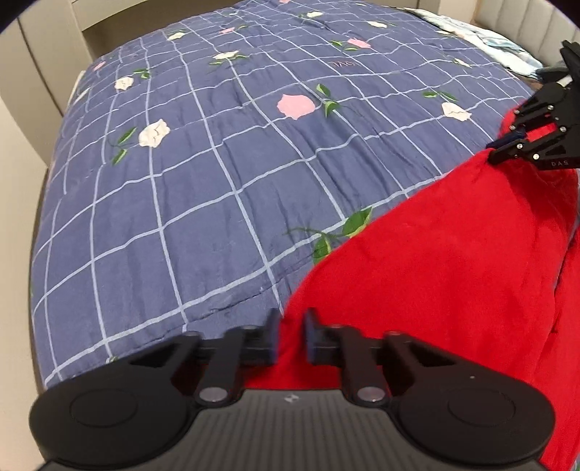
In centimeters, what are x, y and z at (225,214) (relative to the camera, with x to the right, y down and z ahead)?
(-5.2, -2.8, 20.2)

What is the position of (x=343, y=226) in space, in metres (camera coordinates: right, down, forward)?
(0.036, -0.018, 0.194)

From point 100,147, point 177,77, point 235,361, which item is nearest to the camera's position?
point 235,361

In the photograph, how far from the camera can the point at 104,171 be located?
23.5 centimetres

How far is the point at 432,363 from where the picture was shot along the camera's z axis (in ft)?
0.245

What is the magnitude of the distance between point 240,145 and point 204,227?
0.307 feet

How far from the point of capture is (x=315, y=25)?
0.452 metres

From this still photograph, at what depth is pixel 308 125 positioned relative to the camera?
0.250 m

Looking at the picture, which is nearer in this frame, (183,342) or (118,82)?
(183,342)

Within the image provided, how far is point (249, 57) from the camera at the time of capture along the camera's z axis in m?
0.351

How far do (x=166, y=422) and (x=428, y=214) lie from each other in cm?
21.0

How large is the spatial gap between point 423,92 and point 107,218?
1.374 ft

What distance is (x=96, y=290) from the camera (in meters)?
0.169

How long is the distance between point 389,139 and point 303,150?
0.303ft

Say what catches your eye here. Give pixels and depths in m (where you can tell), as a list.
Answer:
- padded headboard (525, 28)
- blue checked quilt (217, 180): 0.219 m

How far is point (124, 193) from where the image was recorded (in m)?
0.216

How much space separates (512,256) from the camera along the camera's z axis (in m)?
0.168
